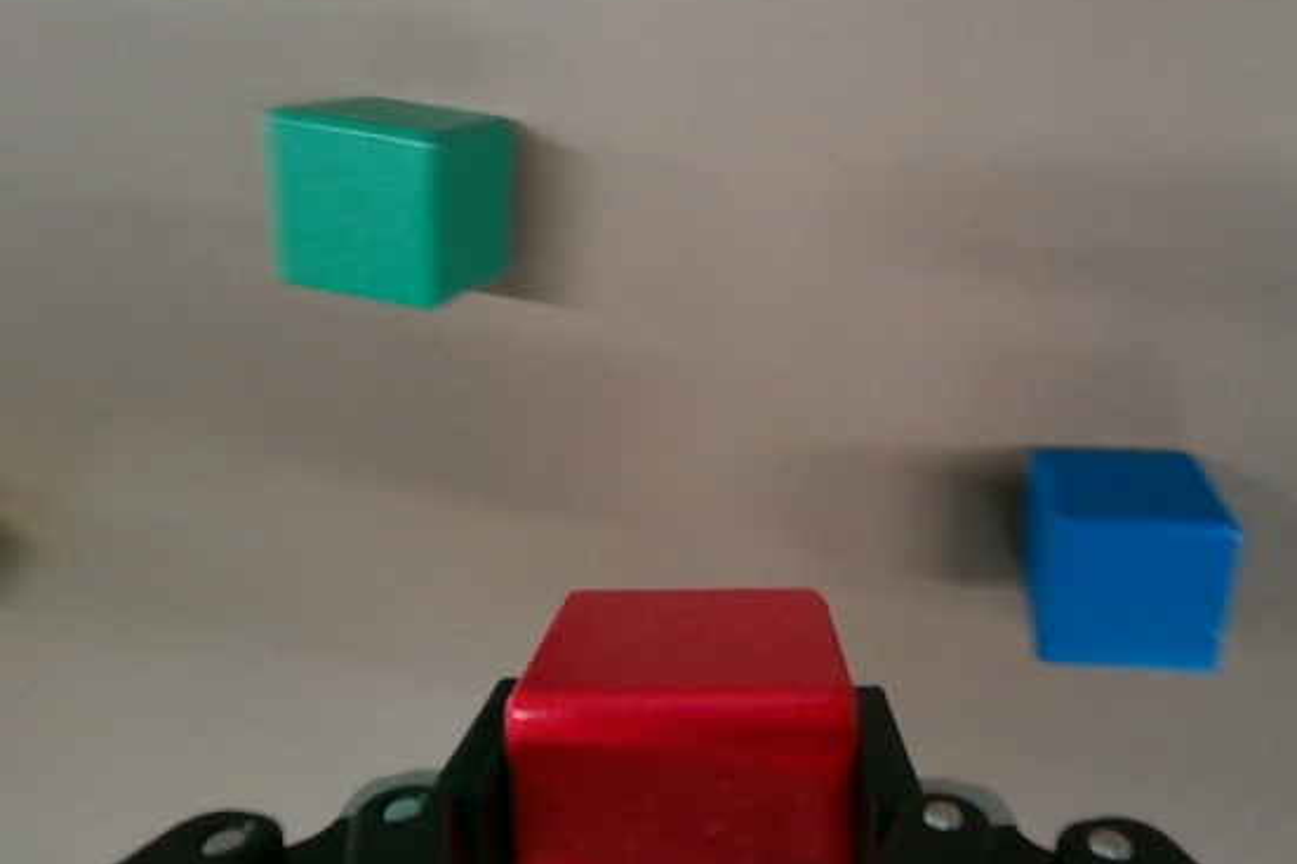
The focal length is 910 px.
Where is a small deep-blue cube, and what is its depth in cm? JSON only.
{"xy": [1133, 537], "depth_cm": 24.3}
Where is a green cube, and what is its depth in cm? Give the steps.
Location: (389, 191)
Edge pixels: (270, 197), (510, 207)
Apparent size = sqrt((510 - 270)^2 + (207 - 197)^2) = 240 px
Actual size: about 6.6 cm
Distance from the camera = focal length * actual size / apparent size = 910 * 6.6 / 240 = 25.0 cm
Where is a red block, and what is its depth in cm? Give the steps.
Location: (683, 721)
Edge pixels: (511, 776), (855, 776)
Apparent size = 855 - 511 = 344 px
Actual size: about 4.8 cm
Distance from the camera = focal length * actual size / apparent size = 910 * 4.8 / 344 = 12.7 cm
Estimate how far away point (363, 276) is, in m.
0.245
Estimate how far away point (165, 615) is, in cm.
37.1
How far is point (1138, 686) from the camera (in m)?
0.311
